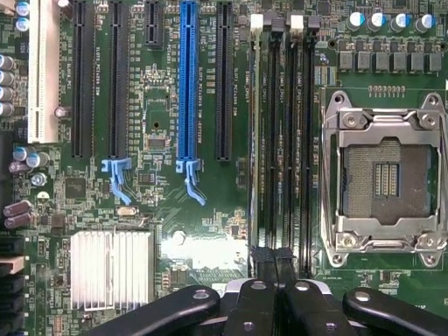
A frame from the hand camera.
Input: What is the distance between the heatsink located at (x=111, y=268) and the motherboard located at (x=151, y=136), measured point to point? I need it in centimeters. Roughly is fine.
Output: 8
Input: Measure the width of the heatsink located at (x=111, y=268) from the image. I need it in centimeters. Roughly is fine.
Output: 5
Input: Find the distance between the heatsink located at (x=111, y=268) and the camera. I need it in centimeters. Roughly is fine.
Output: 19
